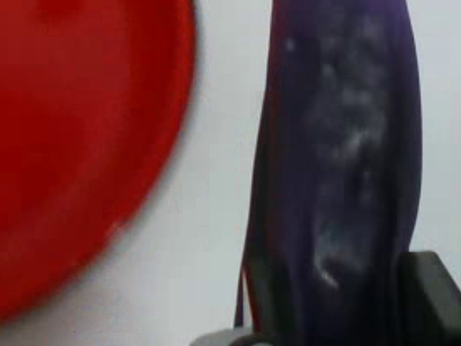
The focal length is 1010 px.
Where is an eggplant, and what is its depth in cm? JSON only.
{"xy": [342, 130], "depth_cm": 19.0}
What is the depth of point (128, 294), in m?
0.382
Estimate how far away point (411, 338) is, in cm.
18.0
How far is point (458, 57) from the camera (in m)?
0.420
